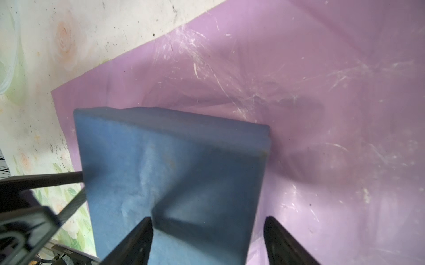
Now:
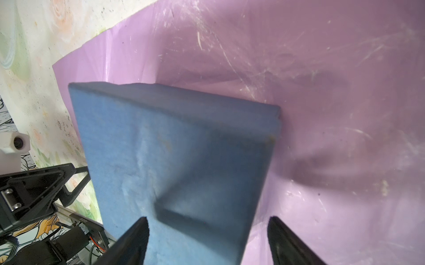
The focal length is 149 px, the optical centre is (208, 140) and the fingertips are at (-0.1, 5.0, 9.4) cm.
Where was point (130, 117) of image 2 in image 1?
[137, 139]
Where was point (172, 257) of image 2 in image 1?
out of view
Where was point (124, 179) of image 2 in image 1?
[124, 200]
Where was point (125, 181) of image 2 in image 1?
[125, 201]
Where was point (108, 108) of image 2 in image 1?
[114, 132]
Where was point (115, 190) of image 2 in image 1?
[113, 212]
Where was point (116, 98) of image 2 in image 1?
[123, 122]
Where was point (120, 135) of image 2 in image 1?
[124, 156]
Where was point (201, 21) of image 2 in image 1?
[197, 55]
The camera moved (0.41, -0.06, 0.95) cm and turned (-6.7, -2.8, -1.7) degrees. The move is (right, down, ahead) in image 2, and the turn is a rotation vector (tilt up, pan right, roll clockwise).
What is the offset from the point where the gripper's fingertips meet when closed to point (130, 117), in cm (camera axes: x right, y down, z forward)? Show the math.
In image 1: (137, 139)
Lens distortion: small
Corrected for the turn = (137, 139) rotated by (6.7, 2.8, 1.7) degrees = (146, 120)
Parallax in x = 146 - 130 = 16 px
Pixels from centre = 146 - 208 = -62 px
Depth = (focal length * move right - pixels from centre * move ahead) / parallax = (149 * 0.41 - (-62) * 0.95) / 16 = (61.09 - (-58.9)) / 16 = 119.99 / 16 = 7.5 cm
Right of the camera = (x - centre x) * depth / focal length = (130 - 208) * 7.5 / 149 = -3.9 cm
Down from the camera = (y - centre y) * depth / focal length = (117 - 140) * 7.5 / 149 = -1.2 cm
From the fingertips = (right, down, depth) - fingertips = (-3.9, -1.2, 7.5) - (-0.1, 5.0, 9.4) = (-3.8, -6.2, -1.9) cm
Between the fingers? no
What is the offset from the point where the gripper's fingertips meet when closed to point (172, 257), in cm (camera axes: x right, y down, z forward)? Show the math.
In image 1: out of view, so can't triangulate
Depth: about 10.3 cm
Right of the camera: about -2.5 cm
Down from the camera: about 7.6 cm
From the fingertips = (right, down, depth) - fingertips = (-2.5, 7.6, 10.3) - (-0.1, 5.0, 9.4) = (-2.4, 2.6, 0.9) cm
Between the fingers? no
